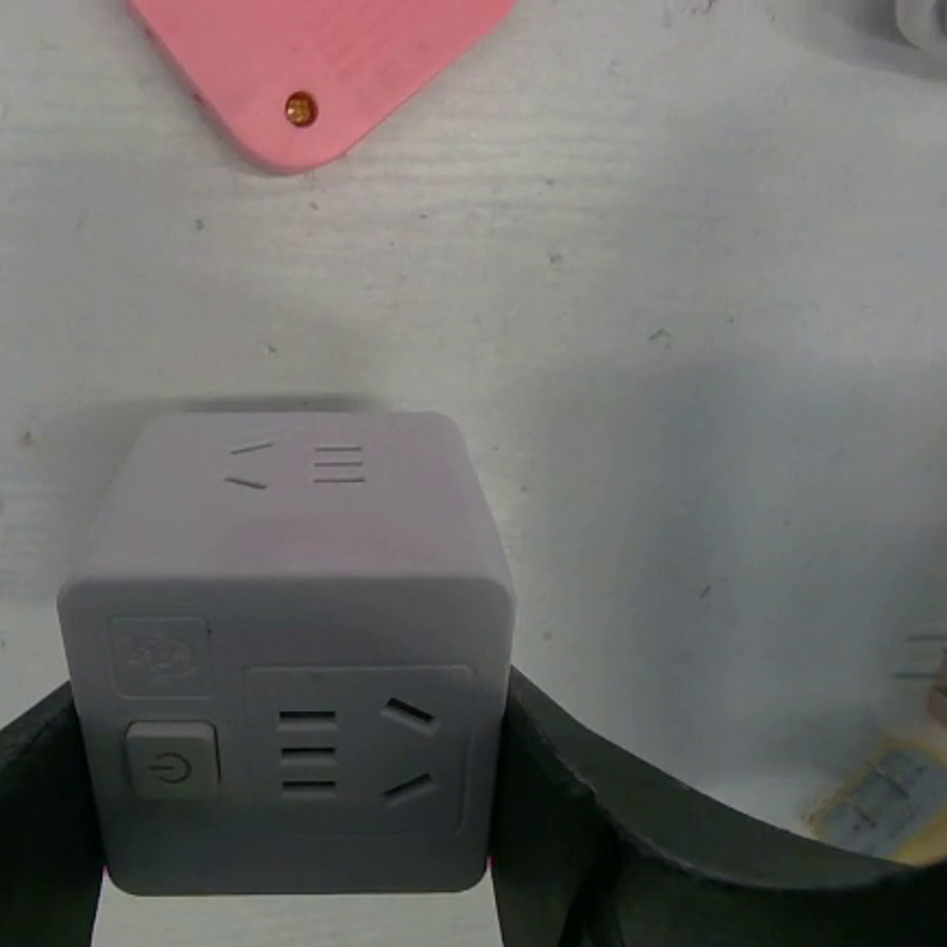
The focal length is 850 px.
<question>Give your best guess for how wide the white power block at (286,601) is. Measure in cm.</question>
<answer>5.6</answer>
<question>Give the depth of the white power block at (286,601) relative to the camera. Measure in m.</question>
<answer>0.105</answer>
